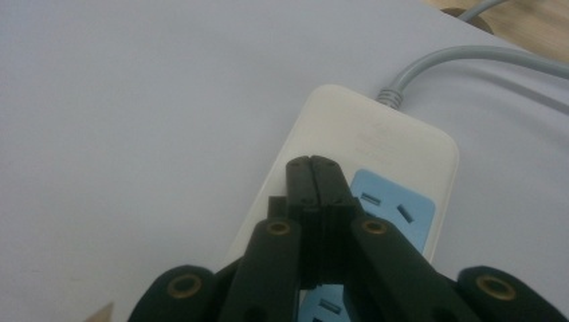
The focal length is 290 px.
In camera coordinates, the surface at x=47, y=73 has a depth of 15.9 centimeters.
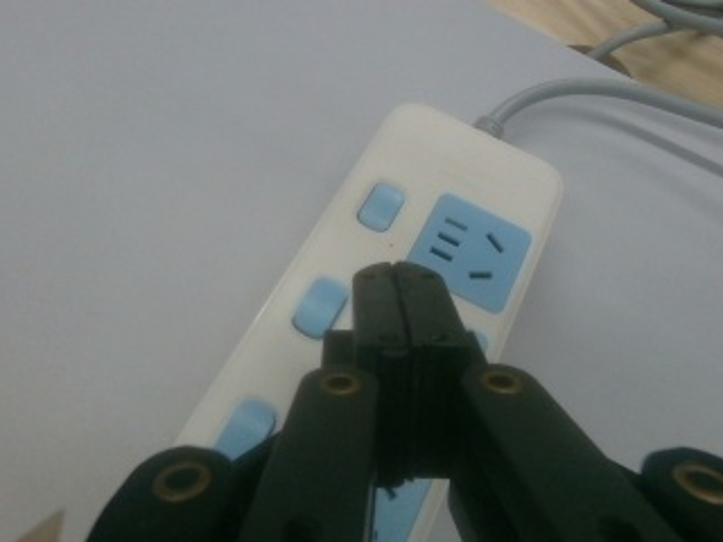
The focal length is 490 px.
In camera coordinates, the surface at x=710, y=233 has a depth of 22.0 centimeters.
